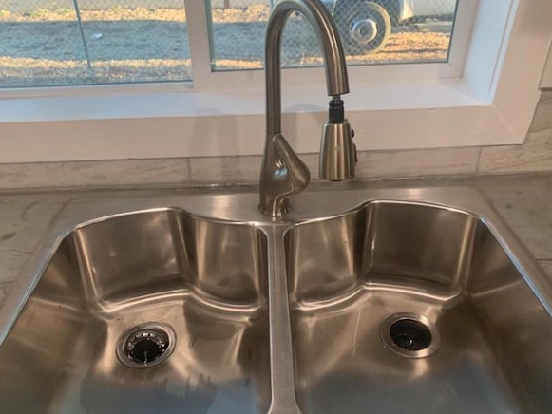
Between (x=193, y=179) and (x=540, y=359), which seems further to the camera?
(x=193, y=179)

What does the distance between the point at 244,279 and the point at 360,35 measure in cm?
56

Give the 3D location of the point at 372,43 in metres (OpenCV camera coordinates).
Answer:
(0.21, -0.35, 1.06)

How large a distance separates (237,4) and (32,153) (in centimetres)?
51

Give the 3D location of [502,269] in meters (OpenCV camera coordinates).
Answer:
(0.38, 0.10, 0.83)

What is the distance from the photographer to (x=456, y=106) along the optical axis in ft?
3.12

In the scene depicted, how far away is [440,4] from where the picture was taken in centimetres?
103

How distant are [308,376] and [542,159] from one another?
66 cm

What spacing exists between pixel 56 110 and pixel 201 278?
0.44 m

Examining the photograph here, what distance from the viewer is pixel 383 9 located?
1.03m

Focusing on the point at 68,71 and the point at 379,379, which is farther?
the point at 68,71

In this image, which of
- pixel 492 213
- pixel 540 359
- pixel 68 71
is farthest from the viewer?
pixel 68 71

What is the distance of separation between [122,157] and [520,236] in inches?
29.4

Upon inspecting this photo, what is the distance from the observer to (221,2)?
1005 mm

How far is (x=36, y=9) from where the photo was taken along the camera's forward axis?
1.01 metres

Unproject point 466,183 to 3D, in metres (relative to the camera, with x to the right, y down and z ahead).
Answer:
(0.39, -0.05, 1.01)

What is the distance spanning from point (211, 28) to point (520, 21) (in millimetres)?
582

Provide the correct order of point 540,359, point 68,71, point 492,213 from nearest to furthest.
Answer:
point 540,359, point 492,213, point 68,71

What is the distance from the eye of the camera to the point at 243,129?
37.4 inches

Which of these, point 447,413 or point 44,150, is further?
point 44,150

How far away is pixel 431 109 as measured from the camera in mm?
952

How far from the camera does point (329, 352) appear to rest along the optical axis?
0.85 metres

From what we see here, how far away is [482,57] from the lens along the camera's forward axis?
3.25 ft
